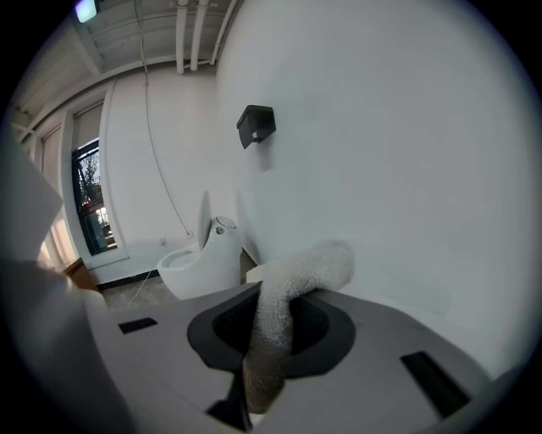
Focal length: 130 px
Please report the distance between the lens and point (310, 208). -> Around 46.4 centimetres.
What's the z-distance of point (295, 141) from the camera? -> It's about 43.7 centimetres away.
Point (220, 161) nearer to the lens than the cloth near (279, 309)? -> no
